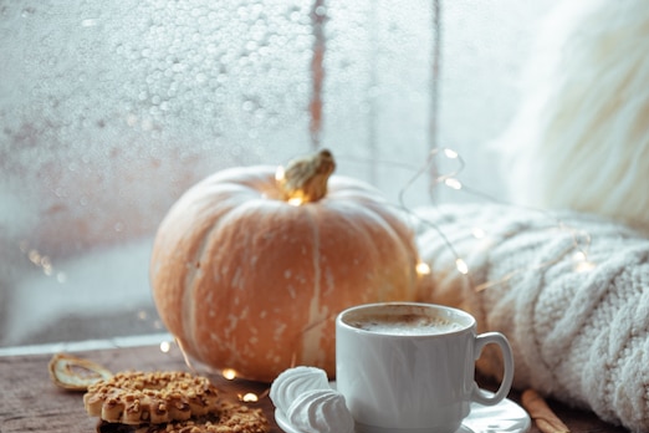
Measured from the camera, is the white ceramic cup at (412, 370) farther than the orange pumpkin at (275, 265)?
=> no
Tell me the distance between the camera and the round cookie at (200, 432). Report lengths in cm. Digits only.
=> 73.1
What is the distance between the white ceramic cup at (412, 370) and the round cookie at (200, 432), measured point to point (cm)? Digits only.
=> 12.7
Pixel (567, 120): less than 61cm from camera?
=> no
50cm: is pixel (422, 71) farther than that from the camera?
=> yes
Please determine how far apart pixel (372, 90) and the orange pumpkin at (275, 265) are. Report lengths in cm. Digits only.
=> 33.4
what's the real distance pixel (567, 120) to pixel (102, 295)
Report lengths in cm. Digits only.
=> 38.6
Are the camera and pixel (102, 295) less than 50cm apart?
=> no
